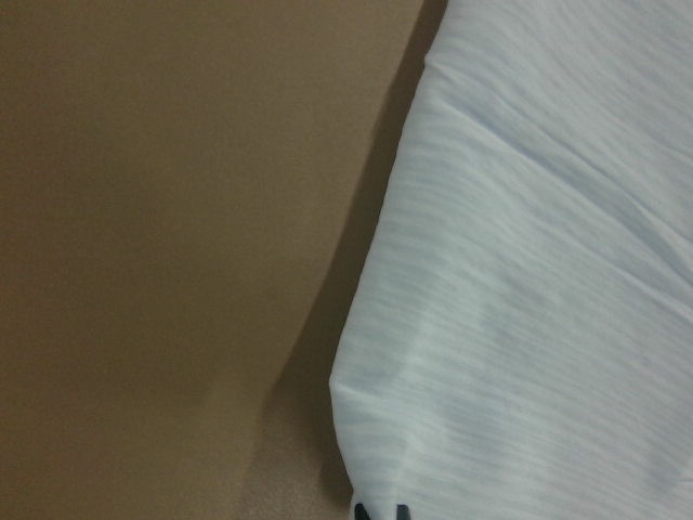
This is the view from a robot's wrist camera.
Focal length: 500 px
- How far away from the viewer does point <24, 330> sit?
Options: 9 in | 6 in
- 6 in
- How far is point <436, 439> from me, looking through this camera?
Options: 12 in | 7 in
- 7 in
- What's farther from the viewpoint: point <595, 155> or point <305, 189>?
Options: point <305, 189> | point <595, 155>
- point <595, 155>
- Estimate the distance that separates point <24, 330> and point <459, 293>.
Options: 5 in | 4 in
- 5 in
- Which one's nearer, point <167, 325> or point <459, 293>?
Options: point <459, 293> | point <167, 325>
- point <167, 325>
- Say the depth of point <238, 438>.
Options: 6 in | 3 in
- 6 in
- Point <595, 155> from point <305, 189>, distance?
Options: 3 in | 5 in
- 5 in
